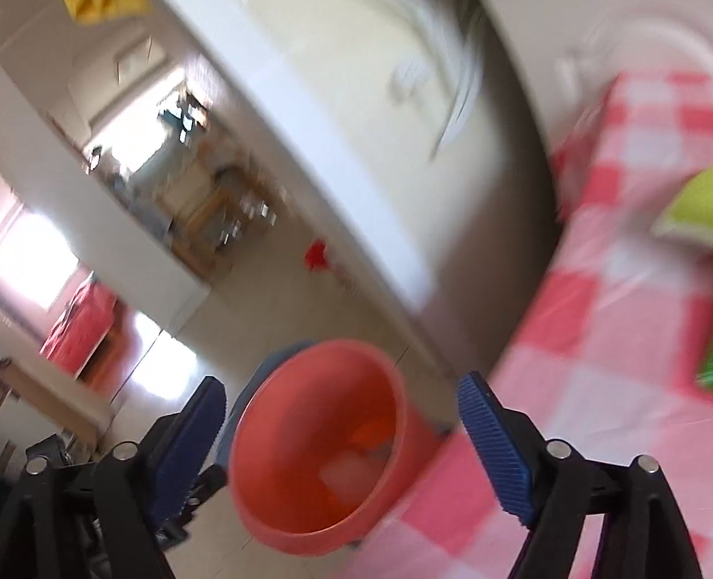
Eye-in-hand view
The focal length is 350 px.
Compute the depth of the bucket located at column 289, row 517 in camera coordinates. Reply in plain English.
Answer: The camera is 0.306 m from the bucket located at column 289, row 517.
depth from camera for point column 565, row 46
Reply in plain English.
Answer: Point column 565, row 46 sits about 0.286 m away.
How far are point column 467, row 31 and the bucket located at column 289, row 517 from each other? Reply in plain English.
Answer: Somewhere around 0.677 m.
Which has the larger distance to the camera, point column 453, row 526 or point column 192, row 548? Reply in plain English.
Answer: I think point column 192, row 548.
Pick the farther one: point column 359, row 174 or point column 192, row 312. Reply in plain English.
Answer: I think point column 192, row 312.
